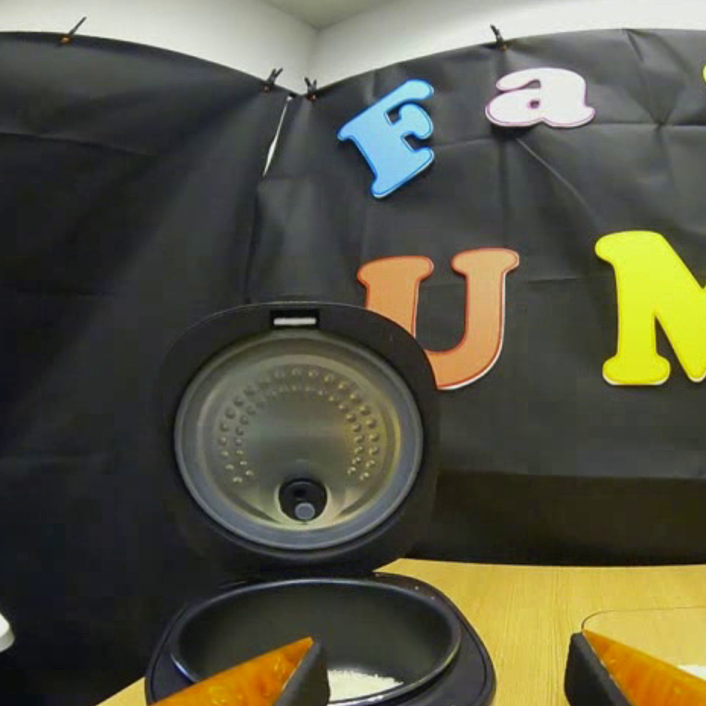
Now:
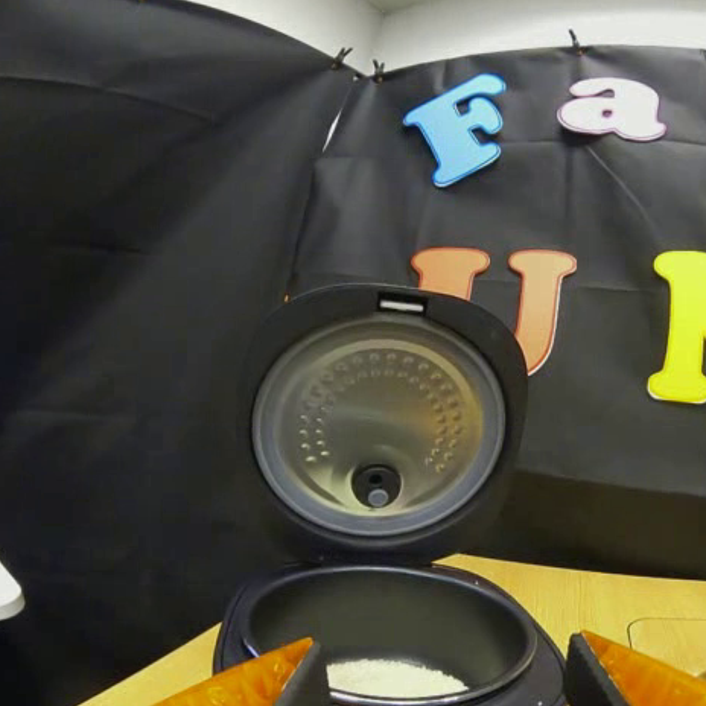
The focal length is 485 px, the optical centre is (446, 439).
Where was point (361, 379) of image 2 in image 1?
[272, 397]
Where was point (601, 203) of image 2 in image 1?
[537, 194]
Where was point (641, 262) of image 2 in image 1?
[583, 248]
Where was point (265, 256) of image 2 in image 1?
[216, 284]
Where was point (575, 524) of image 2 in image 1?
[548, 520]
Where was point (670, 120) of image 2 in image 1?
[598, 103]
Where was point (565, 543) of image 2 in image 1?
[540, 541]
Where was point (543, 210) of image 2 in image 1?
[481, 209]
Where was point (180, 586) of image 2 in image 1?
[171, 614]
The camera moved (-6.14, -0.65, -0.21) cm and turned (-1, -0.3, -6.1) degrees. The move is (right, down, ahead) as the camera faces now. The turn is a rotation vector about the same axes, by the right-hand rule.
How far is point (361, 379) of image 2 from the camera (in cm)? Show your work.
Match in image 1: (272, 397)
Lens distortion: too large to triangulate
Depth: about 34.7 cm
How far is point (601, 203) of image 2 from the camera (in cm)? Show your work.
Match in image 1: (537, 194)
Lens distortion: too large to triangulate
Depth: about 74.7 cm
